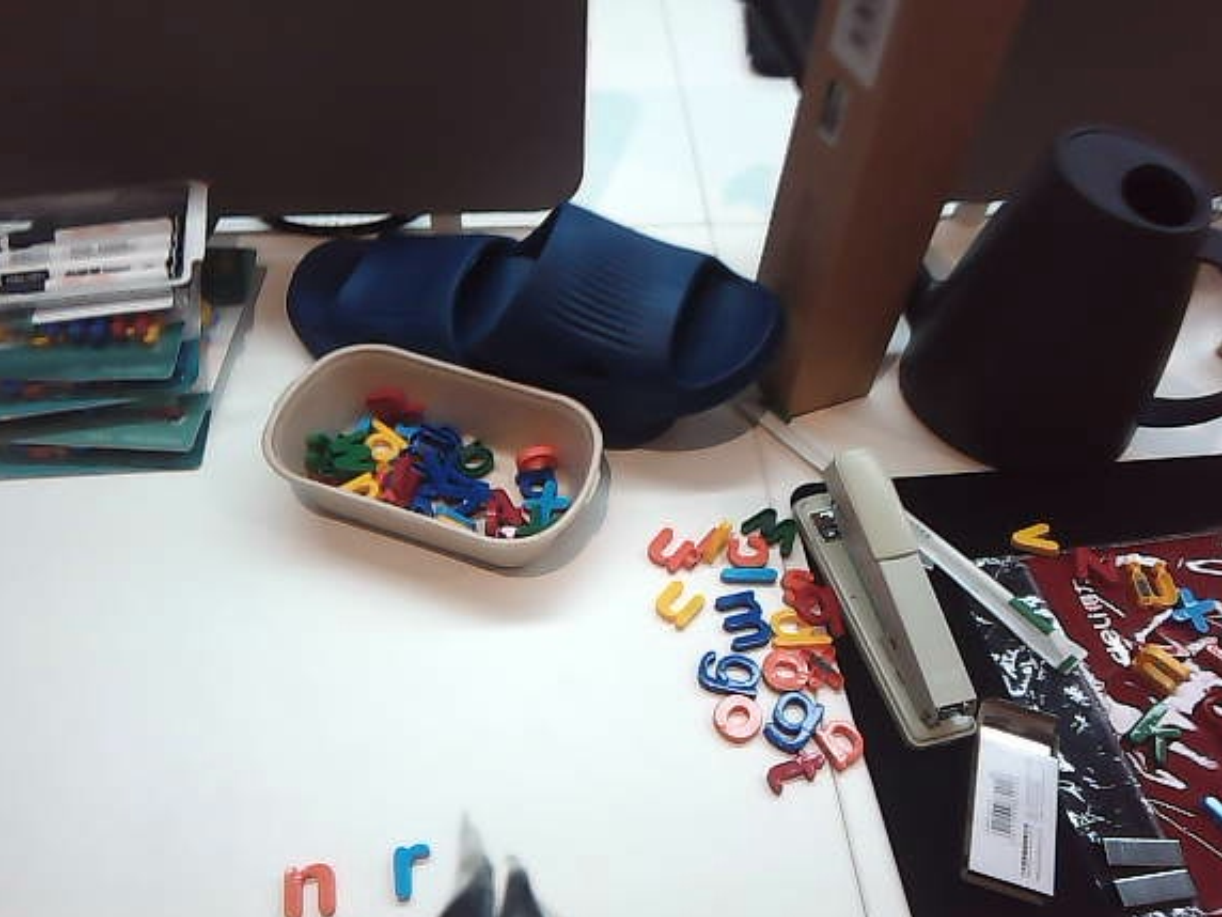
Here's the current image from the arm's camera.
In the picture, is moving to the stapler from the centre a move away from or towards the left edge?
Away from.
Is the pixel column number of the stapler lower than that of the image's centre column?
No.
